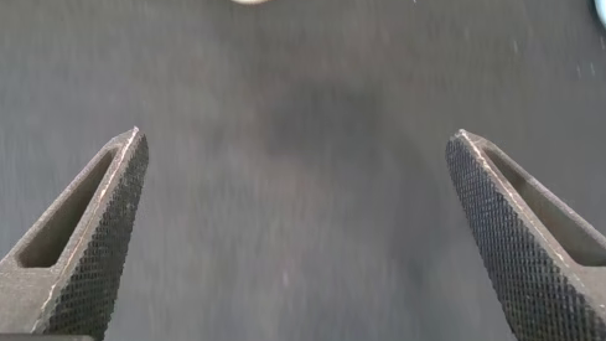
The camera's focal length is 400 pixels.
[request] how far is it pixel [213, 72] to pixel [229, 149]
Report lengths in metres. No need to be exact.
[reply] 0.05 metres
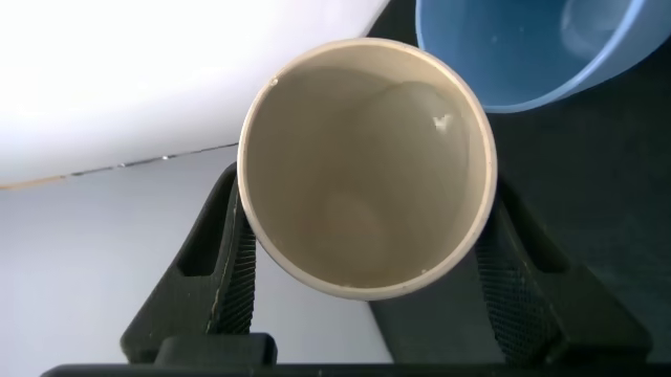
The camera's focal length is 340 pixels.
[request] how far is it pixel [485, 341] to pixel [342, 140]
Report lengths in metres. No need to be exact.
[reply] 0.25 metres
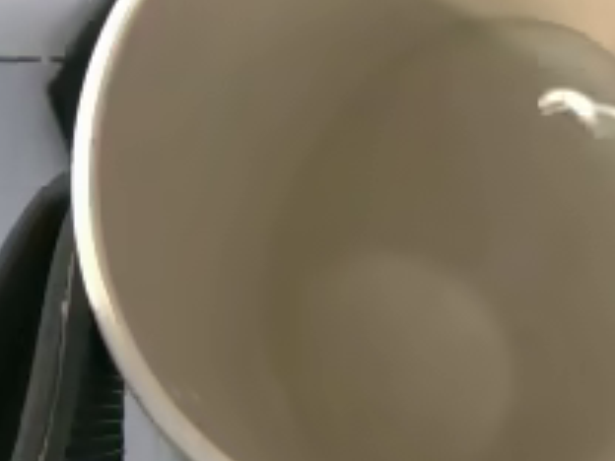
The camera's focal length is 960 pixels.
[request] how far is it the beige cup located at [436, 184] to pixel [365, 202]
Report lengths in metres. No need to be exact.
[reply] 0.01 metres
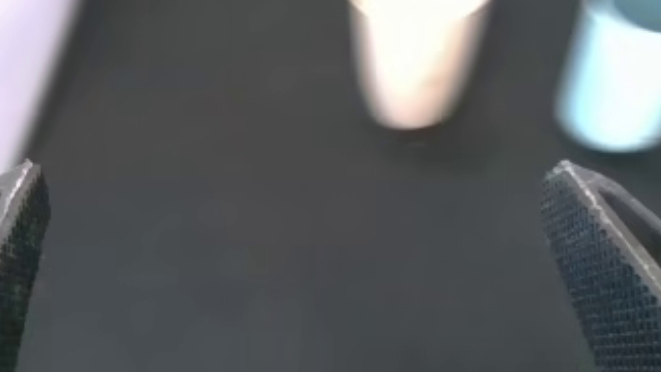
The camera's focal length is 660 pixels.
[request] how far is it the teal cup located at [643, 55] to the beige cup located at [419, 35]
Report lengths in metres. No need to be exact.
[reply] 0.13 metres
